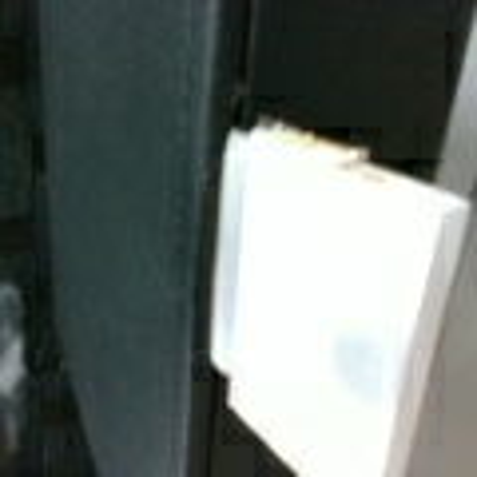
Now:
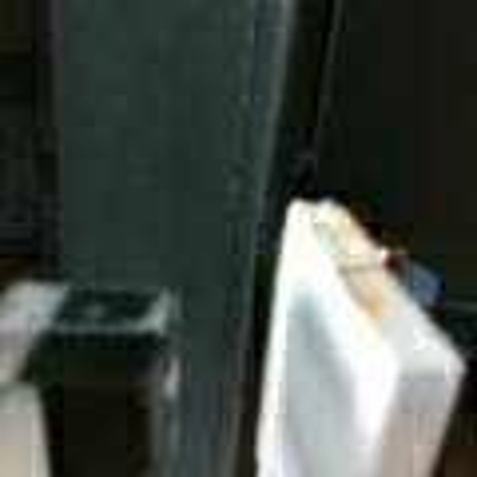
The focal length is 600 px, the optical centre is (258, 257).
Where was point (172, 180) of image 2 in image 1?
[136, 126]
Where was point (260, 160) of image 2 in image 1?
[201, 94]
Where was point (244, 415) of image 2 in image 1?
[197, 327]
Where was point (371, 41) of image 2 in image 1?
out of view
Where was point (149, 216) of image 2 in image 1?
[119, 164]
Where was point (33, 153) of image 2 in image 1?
[25, 134]
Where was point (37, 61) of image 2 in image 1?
[28, 44]
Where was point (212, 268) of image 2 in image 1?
[168, 198]
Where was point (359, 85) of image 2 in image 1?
[283, 27]
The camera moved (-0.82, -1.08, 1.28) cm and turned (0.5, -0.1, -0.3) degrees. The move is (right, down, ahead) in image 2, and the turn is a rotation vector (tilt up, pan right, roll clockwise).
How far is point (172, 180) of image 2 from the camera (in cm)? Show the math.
Same point in image 1: (136, 126)
Lens distortion: small
Without the rotation = (136, 126) rotated by (-0.5, 0.1, 0.3) degrees = (138, 131)
Shift in y = 131 - 180 = -49 px
Pixels from centre = 131 - 257 = -126 px
Depth = (focal length · move down - pixels from centre · move ahead) / shift = (600 · (-1.08) - (-126) · 1.28) / (-49) = (-648 - (-161.28)) / (-49) = -486.72 / (-49) = 9.9 cm
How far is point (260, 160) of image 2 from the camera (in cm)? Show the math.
Same point in image 1: (201, 94)
Lens distortion: small
Without the rotation = (201, 94) rotated by (-0.5, 0.1, 0.3) degrees = (203, 99)
Shift in y = 99 - 160 = -61 px
Pixels from centre = 99 - 257 = -158 px
Depth = (focal length · move down - pixels from centre · move ahead) / shift = (600 · (-1.08) - (-158) · 1.28) / (-61) = (-648 - (-202.24)) / (-61) = -445.76 / (-61) = 7.3 cm
